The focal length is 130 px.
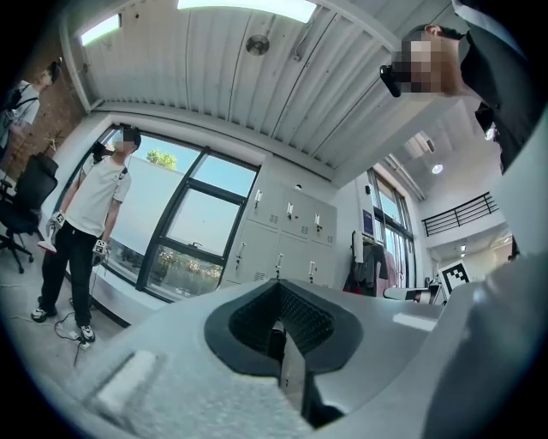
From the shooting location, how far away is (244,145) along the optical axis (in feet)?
5.724

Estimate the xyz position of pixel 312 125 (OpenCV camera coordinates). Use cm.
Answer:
(50.0, -124.7, 154.2)

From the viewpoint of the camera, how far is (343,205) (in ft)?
6.951

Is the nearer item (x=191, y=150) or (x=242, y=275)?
(x=242, y=275)

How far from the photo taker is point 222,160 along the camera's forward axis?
6.282ft

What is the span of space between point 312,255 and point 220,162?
188.9 centimetres

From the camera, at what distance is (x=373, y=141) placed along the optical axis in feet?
4.420

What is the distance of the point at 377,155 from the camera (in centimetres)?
139.9

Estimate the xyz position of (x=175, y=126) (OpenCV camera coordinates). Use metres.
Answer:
(-1.541, -1.376, 1.454)

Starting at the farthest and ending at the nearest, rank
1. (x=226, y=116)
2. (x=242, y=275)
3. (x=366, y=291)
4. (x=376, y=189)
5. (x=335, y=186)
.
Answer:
(x=376, y=189), (x=335, y=186), (x=226, y=116), (x=366, y=291), (x=242, y=275)

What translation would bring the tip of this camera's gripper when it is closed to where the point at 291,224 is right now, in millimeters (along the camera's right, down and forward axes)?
(122, 12, 945)

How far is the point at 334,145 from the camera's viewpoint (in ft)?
5.689

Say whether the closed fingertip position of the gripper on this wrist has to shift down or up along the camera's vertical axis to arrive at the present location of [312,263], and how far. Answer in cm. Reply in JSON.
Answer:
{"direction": "down", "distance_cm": 33.7}

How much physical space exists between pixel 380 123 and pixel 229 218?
2.328 m

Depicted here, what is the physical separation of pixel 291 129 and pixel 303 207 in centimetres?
126.9

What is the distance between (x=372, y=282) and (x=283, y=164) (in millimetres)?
2077

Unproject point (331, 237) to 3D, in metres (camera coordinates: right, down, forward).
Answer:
(0.536, 0.208, 1.176)

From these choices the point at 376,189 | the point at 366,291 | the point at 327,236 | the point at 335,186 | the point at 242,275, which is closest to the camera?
the point at 242,275

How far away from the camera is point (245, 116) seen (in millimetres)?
1574

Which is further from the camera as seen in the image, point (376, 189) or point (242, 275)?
point (376, 189)

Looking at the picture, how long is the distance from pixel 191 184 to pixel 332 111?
6.764ft

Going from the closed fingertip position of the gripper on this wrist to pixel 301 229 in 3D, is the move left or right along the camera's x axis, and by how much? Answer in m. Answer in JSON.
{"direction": "right", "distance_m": 0.212}

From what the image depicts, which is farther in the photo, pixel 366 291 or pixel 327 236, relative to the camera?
pixel 366 291

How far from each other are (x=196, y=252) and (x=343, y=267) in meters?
1.968

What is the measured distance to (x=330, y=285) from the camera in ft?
3.283

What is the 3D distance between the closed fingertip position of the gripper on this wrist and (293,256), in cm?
90.3

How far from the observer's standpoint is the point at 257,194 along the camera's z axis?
1029mm
